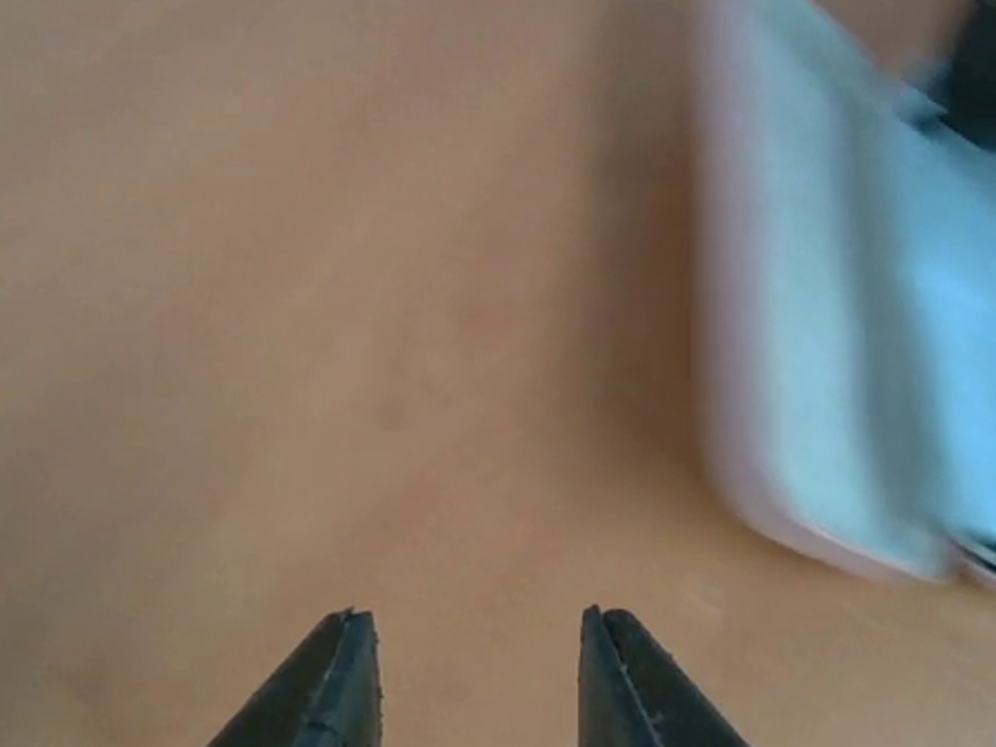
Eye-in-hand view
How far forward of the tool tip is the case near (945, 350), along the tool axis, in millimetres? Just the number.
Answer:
131
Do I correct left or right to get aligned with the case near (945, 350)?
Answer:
right
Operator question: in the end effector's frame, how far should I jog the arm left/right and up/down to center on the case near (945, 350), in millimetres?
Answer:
120 right; 22 down
